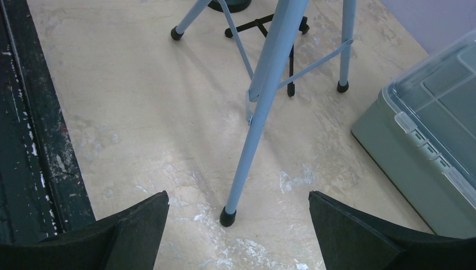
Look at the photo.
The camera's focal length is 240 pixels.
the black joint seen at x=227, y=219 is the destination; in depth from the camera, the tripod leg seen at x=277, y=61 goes farther
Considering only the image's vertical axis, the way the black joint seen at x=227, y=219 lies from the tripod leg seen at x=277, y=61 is down.
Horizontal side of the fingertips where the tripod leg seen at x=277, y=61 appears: right
